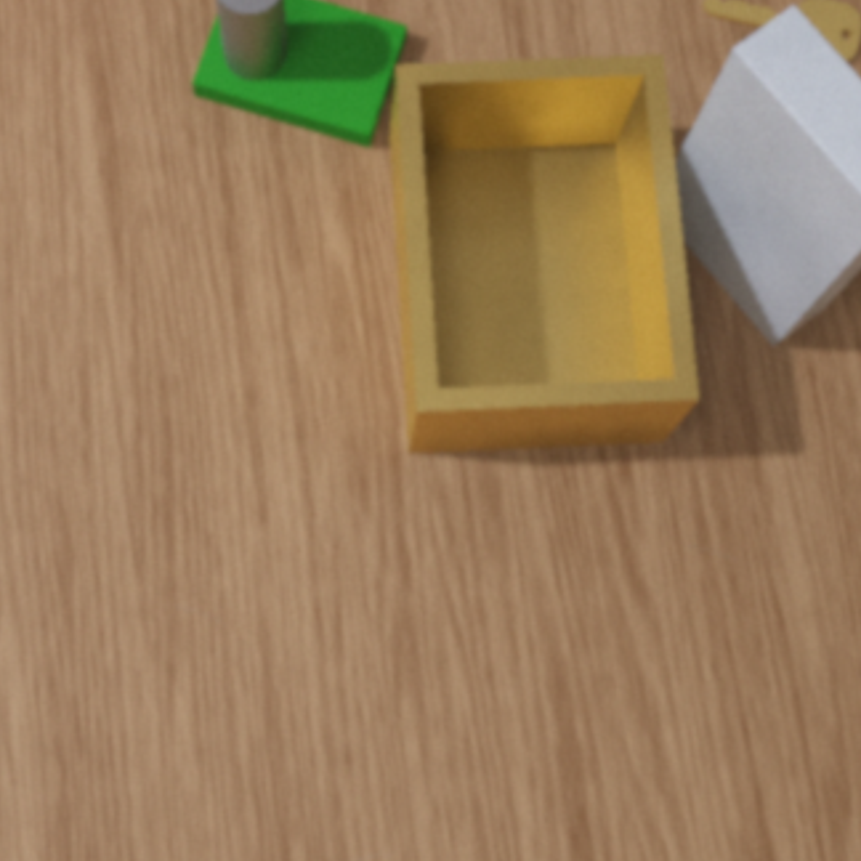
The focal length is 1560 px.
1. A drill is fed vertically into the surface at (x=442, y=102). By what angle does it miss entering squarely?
roughly 90°
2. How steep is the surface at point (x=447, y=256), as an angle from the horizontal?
roughly 0°
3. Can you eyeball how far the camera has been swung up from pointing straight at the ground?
roughly 15°
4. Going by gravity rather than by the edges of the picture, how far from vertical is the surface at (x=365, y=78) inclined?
roughly 90°
